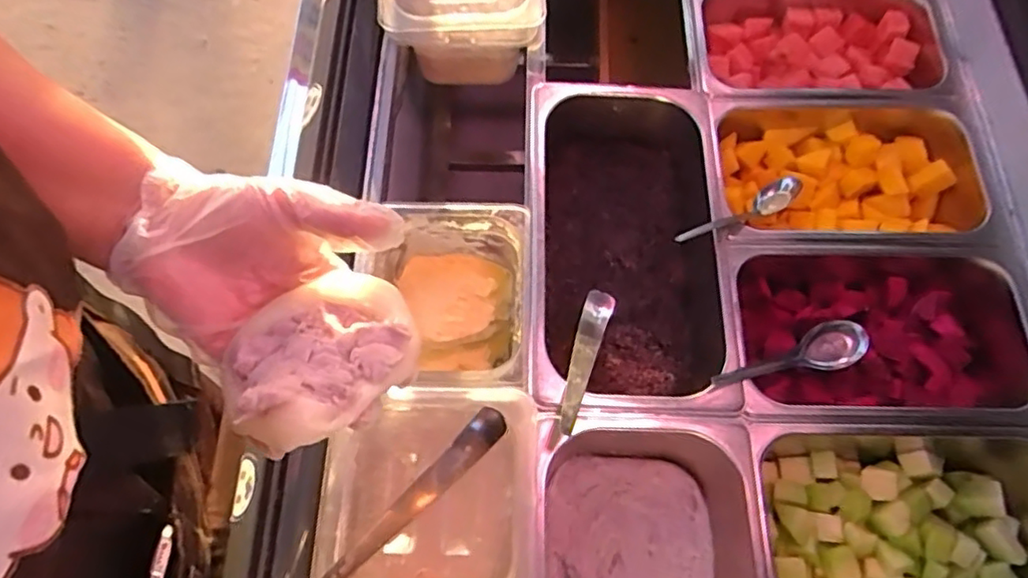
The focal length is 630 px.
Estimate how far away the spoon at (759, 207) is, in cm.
59.7
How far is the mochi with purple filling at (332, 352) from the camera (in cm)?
33.3
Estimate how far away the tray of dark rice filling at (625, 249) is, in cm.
61.9
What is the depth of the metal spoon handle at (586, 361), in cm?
56.1
